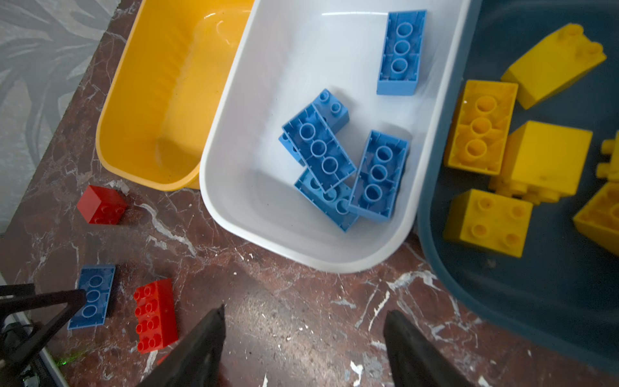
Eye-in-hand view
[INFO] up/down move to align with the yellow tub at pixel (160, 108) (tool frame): Up 54 millimeters
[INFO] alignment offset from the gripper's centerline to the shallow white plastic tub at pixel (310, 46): Right 13 millimeters, then up 116 millimeters
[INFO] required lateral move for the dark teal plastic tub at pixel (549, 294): Right
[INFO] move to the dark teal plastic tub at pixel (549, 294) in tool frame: Right 171 millimeters, then down 36 millimeters, then forward 40 millimeters
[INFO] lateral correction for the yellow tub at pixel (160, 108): Left
